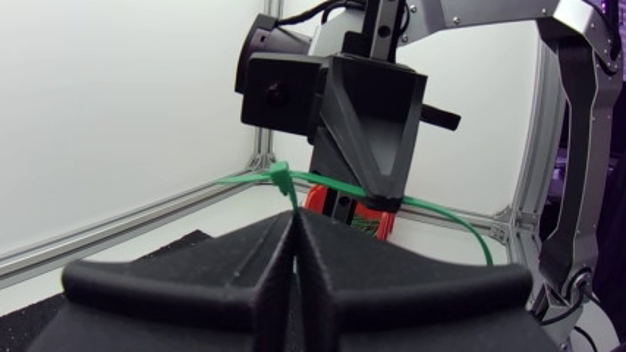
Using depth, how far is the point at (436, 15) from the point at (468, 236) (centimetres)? 60.8 centimetres
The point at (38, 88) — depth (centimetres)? 37.4 centimetres
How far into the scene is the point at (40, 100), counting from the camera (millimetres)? 382 millimetres
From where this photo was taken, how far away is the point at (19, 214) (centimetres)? 38.5 centimetres
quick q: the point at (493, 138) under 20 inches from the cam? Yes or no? no
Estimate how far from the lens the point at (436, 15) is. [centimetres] 23.3 centimetres
